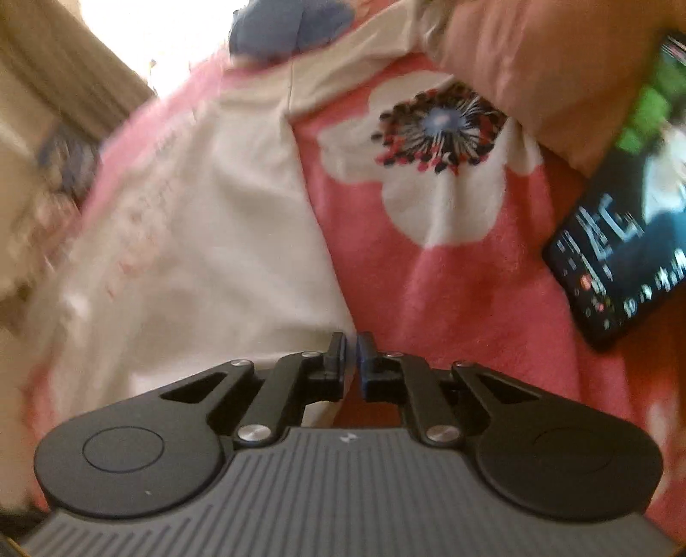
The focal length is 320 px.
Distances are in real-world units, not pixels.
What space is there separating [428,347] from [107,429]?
0.157 m

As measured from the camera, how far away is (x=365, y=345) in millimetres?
123

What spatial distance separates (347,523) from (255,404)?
3.9 centimetres

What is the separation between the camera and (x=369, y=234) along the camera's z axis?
0.745 ft

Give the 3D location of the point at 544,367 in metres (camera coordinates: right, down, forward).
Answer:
(0.102, 0.043, 0.141)

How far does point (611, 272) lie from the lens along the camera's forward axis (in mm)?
119

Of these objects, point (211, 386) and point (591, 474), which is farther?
point (211, 386)

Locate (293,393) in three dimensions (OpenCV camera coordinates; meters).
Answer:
(-0.014, 0.027, 0.076)

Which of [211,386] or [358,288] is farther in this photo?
[358,288]

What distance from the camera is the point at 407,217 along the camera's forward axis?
0.221 metres

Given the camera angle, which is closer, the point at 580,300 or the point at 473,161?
the point at 580,300

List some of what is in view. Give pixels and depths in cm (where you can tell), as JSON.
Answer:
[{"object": "sweatshirt", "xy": [193, 256]}, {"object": "phone", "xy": [621, 239], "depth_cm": 10.9}]

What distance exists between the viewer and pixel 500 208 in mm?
191

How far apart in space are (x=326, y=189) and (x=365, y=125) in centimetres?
9.0

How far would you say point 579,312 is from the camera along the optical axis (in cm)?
14.1

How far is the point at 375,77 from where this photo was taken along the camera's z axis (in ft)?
1.108

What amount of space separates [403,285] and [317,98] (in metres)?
0.282

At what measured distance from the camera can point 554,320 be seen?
15.0 cm
